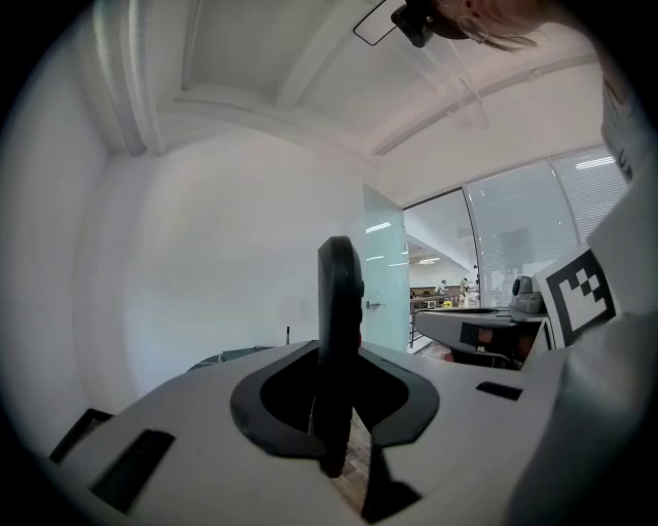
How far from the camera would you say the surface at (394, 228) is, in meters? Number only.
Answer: 1.88
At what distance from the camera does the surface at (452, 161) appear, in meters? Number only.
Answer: 1.50
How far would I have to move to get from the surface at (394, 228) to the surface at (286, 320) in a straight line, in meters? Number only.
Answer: 1.65
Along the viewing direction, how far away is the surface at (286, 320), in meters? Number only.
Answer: 1.08
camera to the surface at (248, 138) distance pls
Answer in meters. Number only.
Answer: 1.04
